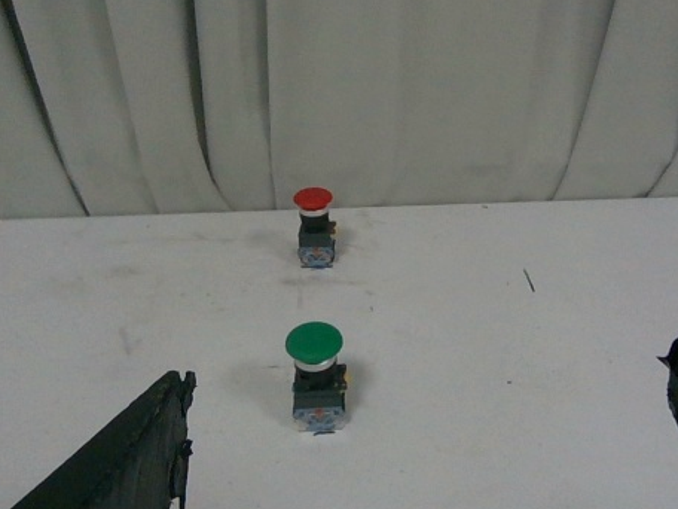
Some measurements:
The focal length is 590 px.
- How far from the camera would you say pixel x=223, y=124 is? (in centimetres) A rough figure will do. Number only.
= 64
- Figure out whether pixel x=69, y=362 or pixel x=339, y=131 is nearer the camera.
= pixel x=69, y=362
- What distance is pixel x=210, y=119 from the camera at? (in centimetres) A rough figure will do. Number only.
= 64
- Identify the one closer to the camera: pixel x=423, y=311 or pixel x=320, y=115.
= pixel x=423, y=311
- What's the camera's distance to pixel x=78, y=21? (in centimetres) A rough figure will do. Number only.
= 58
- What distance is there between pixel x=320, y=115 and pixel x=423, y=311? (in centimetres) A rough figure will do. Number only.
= 24
